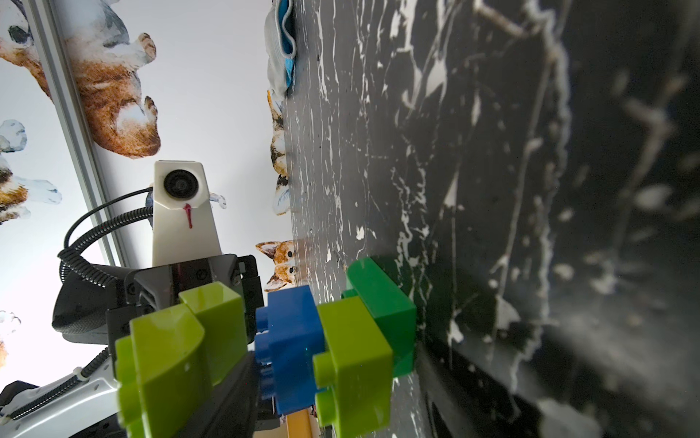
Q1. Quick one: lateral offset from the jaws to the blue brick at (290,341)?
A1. Left 17 mm.

